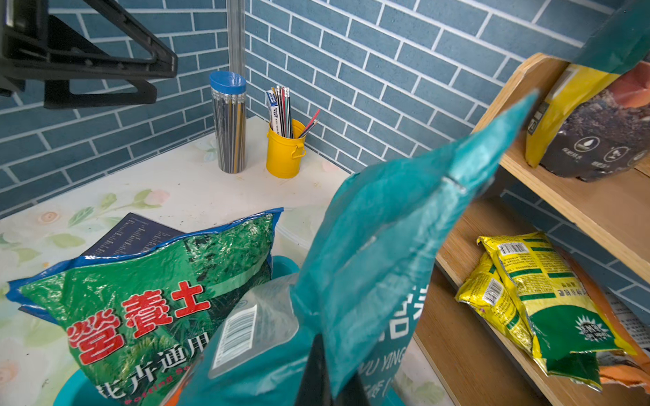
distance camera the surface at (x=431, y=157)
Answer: around 6.8 cm
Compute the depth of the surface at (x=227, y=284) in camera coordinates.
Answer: around 22.8 cm
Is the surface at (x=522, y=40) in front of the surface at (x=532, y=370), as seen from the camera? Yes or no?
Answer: no
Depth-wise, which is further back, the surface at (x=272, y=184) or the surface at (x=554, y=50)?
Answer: the surface at (x=272, y=184)
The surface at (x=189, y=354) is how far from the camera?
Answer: around 23.0 cm
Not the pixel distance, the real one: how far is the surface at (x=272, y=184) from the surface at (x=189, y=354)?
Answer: around 43.1 cm
